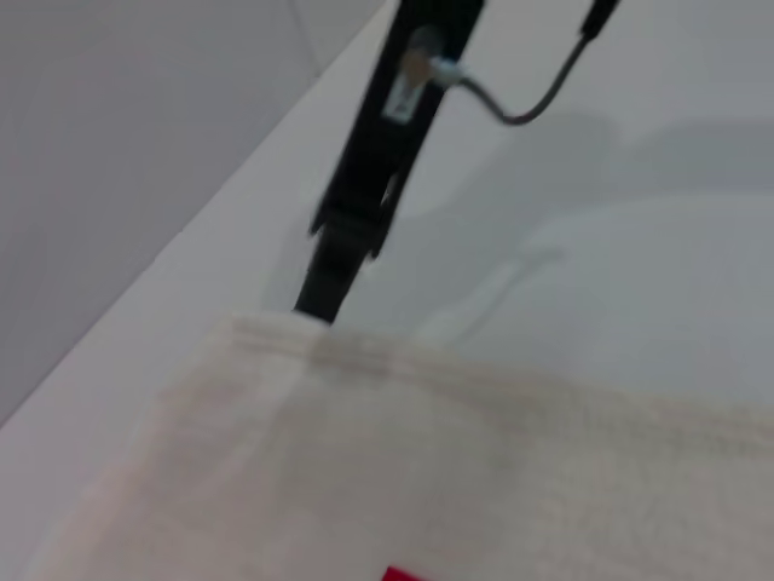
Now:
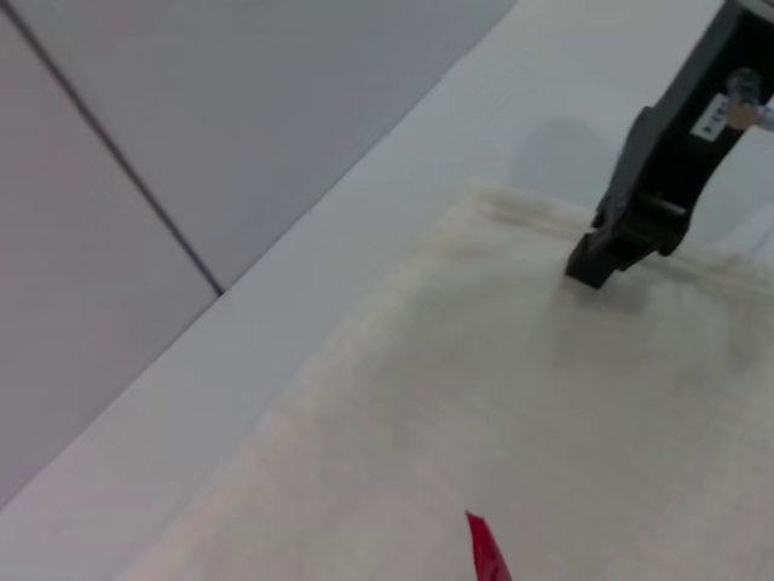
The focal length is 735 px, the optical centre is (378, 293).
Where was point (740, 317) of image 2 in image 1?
[504, 418]
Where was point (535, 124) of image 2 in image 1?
[296, 238]
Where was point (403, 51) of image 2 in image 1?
[148, 178]
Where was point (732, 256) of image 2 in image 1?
[491, 352]
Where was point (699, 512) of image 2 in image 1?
out of view
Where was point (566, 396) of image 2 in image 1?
[335, 540]
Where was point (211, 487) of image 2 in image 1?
out of view
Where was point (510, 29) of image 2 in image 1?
[271, 147]
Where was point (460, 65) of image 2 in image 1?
[222, 187]
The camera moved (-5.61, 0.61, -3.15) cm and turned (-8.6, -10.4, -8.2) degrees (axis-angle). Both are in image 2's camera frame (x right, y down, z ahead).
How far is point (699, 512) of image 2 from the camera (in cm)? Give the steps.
Same point in image 1: out of view, so can't triangulate
Depth ≈ 27.2 cm
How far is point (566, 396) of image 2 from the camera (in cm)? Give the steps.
Same point in image 1: (335, 540)
Lens distortion: small
Corrected for the turn = (335, 540) rotated by (8.6, 10.4, 8.2) degrees = (442, 424)
Parallax in x = 442 - 566 = -124 px
Pixels from centre = 442 - 378 = 64 px
Depth = (focal length × move right - pixels from centre × move ahead) / parallax = (735 × (-5.61) - 64 × (-3.15)) / (-124) = (-4123.35 - (-201.6)) / (-124) = -3921.75 / (-124) = 31.6 cm
